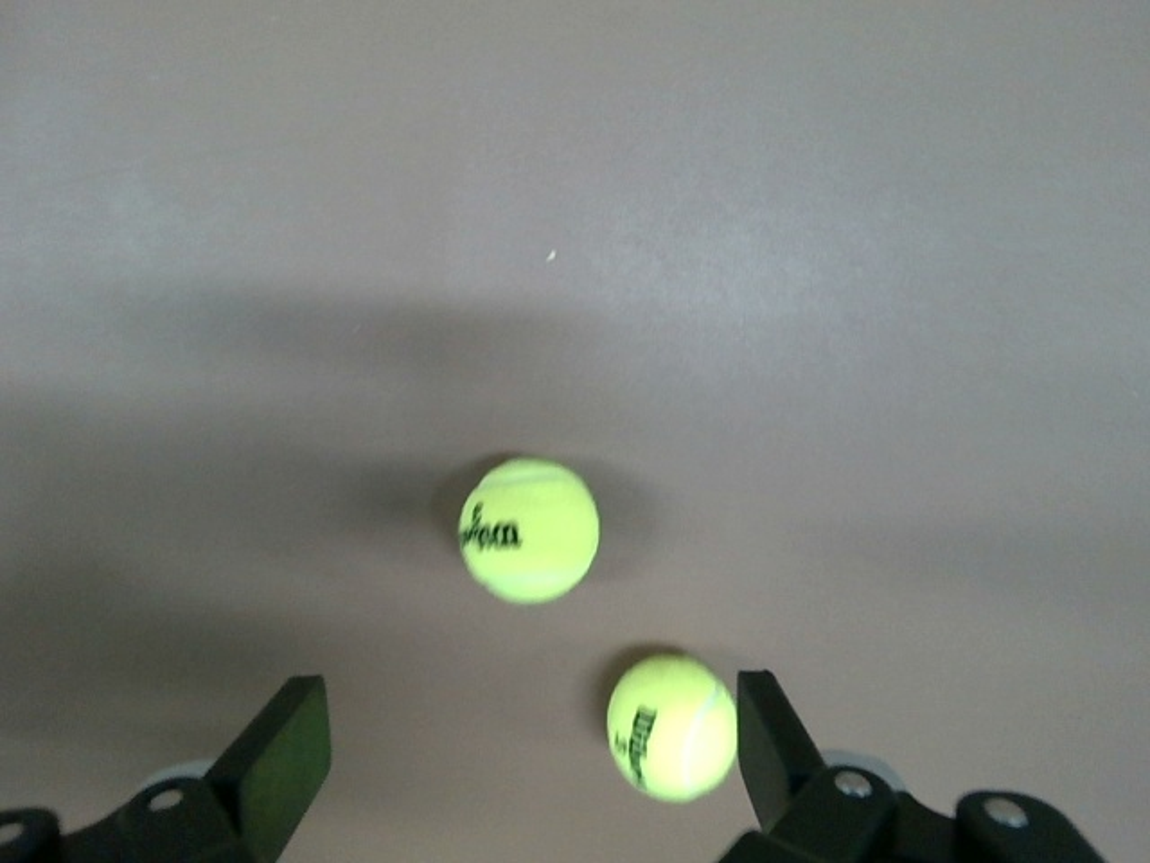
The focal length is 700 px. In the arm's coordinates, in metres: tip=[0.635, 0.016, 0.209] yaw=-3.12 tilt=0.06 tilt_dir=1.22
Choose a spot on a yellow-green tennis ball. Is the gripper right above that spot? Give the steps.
Yellow-green tennis ball: pixel (529, 522)
Going straight down, the gripper lands at: (558, 508)
Offset right in the image: about -0.013 m
Offset up in the image: about -0.005 m
Image right, in the arm's axes = (cos(yaw), sin(yaw)) = (cos(-3.12), sin(-3.12)) = (-1.000, -0.022)
Image up, in the arm's axes = (-sin(yaw), cos(yaw)) = (0.022, -1.000)
Move = offset right * image right + offset up * image up = -0.013 * (-1.000, -0.022) + (-0.005) * (0.022, -1.000) = (0.013, 0.005) m
Goal = tip + move = (0.635, 0.016) + (0.013, 0.005) = (0.648, 0.021) m
Length of the move = sqrt(0.013^2 + 0.005^2) = 0.014 m
Lined up (within 0.02 m)? 0.014 < 0.02, so yes
